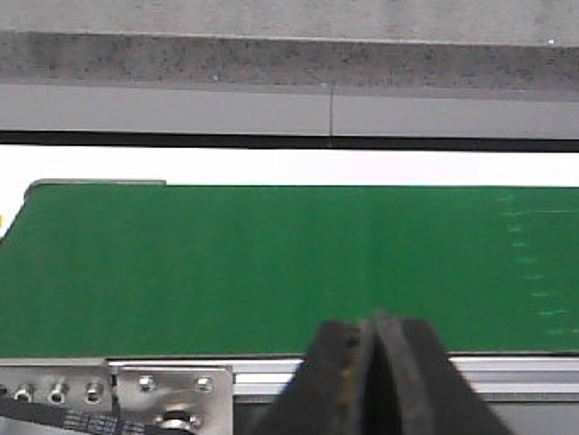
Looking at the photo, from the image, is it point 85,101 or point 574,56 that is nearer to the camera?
point 574,56

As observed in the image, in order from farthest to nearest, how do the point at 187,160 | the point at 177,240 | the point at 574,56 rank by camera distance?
the point at 187,160
the point at 574,56
the point at 177,240

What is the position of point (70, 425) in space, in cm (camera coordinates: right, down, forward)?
(-8.9, 8.5, 35.8)

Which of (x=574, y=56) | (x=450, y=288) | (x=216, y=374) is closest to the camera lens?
(x=216, y=374)

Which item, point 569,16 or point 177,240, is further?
point 569,16

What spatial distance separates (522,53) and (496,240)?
0.771 ft

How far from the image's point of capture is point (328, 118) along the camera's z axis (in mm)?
673

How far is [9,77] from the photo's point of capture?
66.2cm

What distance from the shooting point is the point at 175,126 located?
684 mm

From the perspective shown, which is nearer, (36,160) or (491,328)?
(491,328)

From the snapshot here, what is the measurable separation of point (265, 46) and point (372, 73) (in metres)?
0.085

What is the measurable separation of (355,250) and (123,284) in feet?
0.384

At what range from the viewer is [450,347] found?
37.0 centimetres

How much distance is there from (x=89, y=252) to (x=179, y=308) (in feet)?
0.229

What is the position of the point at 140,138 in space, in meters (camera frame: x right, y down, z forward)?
(-0.121, -0.065, 0.695)

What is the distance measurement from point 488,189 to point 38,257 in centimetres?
25.1

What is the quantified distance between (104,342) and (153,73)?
320 mm

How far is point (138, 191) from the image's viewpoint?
0.490 m

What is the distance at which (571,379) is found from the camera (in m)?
0.370

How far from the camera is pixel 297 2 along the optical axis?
0.701 m

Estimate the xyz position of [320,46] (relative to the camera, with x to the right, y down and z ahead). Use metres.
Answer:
(0.023, -0.130, 0.629)

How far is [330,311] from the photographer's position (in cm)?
39.5

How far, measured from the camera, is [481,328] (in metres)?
0.381
